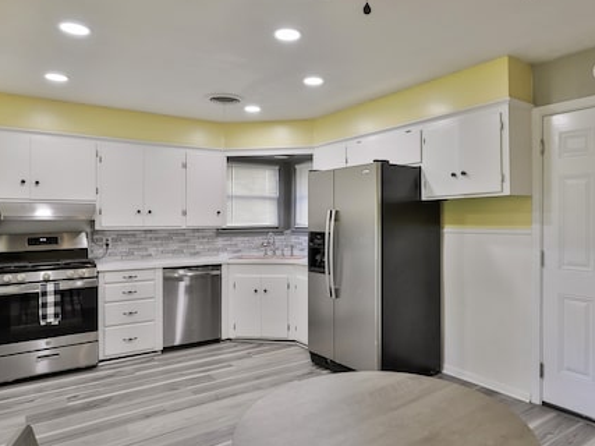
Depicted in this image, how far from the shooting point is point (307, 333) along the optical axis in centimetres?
454

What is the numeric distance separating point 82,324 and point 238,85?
8.19 ft

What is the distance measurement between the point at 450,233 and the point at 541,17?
179 centimetres

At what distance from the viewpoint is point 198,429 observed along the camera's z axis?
2.90 m

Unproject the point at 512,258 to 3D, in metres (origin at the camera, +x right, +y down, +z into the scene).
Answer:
(1.59, 0.26, 3.21)

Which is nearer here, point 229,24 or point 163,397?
point 229,24

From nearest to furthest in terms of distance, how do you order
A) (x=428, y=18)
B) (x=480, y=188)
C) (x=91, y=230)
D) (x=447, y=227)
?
1. (x=428, y=18)
2. (x=480, y=188)
3. (x=447, y=227)
4. (x=91, y=230)

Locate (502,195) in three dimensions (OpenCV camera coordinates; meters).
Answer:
(1.46, -0.19, 3.08)

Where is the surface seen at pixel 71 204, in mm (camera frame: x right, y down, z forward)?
(-2070, -177, 4301)

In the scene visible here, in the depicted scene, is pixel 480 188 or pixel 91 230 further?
pixel 91 230

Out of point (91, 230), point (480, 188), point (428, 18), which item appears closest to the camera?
point (428, 18)

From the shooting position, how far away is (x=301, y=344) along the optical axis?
467 centimetres

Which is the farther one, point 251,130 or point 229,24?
point 251,130

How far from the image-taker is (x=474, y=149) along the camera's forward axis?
314 centimetres

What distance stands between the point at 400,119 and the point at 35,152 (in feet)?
10.6

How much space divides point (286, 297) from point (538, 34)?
328 cm

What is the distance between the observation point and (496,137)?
298 cm

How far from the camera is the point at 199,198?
4.96 meters

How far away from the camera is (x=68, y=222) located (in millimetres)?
4502

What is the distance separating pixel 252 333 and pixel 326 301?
122 centimetres

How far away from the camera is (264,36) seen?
273 centimetres

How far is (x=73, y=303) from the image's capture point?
4087 mm

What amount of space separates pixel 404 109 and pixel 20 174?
3.39 m
